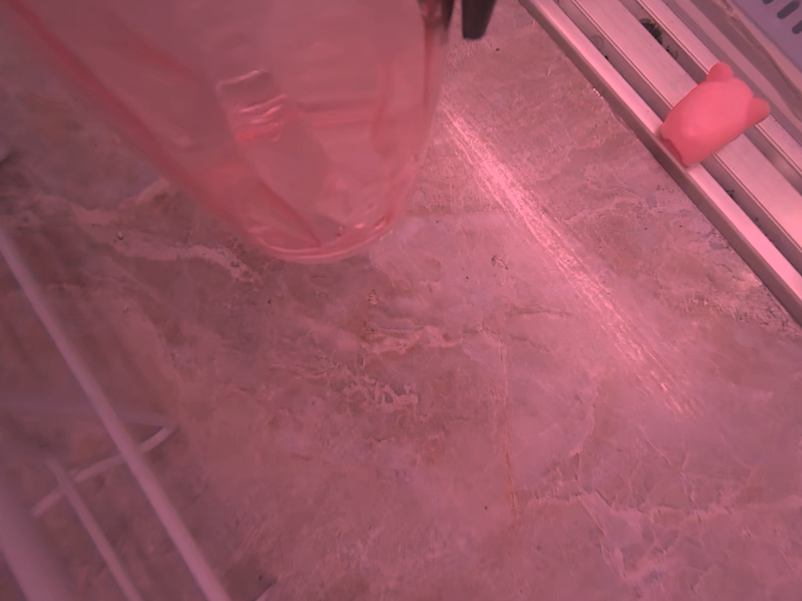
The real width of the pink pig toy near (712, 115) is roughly 30 mm.
